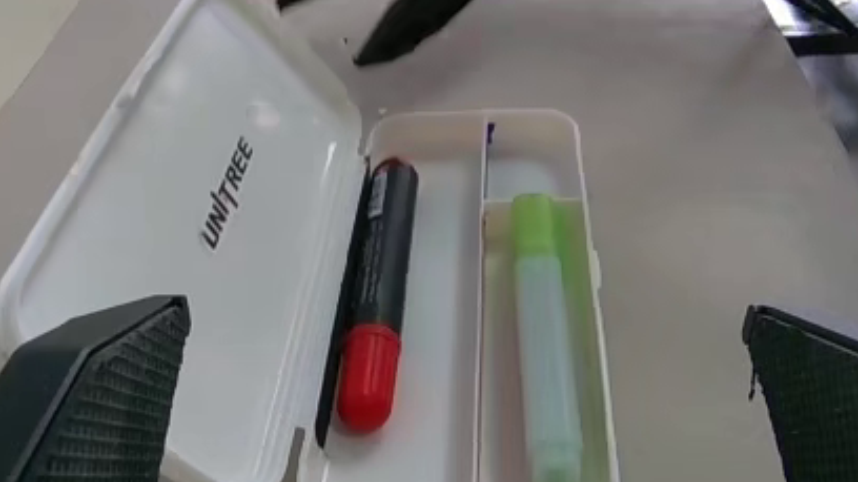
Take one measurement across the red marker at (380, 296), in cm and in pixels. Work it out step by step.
Actual size ≈ 1.6 cm
Endpoints: (354, 293), (404, 300)
Apparent size = √((404 - 354)² + (300 - 293)²) = 50 px
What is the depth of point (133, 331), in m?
0.085
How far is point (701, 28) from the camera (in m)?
0.404
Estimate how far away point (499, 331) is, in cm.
27.1
